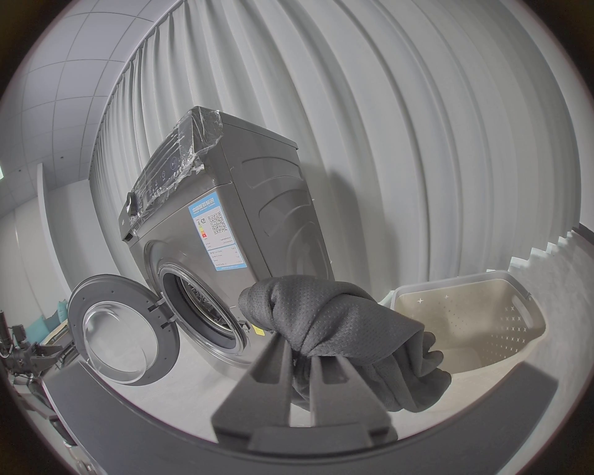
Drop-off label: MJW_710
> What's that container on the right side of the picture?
A laundry basket
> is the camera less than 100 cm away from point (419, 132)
Yes
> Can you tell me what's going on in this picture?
A gripper holds a bunched-up dark grey cloth near an open front-loading washing machine and a laundry basket, with pale curtains behind them.
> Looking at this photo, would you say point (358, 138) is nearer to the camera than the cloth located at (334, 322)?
No
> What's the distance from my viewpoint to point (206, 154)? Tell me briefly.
Roughly 17.6 cm from the viewpoint.
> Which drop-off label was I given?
MJW_710
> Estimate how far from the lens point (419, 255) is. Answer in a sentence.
I'd estimate 64.9 cm.
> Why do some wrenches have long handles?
A longer handle gives more leverage, so it takes less force to turn a tight bolt.
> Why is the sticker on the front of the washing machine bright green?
It isn't green; the sticker is blue and white.
